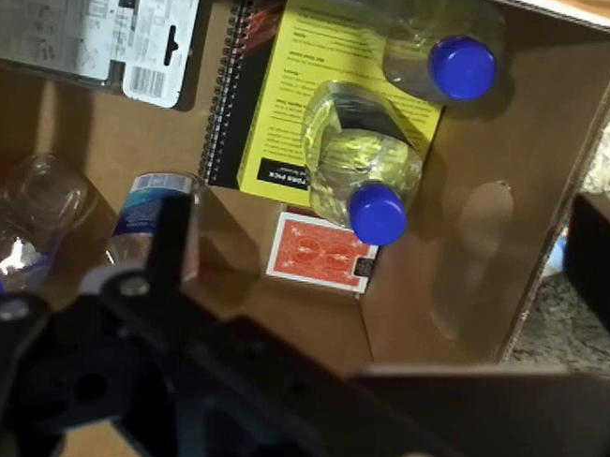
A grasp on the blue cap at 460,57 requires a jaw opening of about 3.2 cm.
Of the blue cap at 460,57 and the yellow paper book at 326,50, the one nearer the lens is the blue cap.
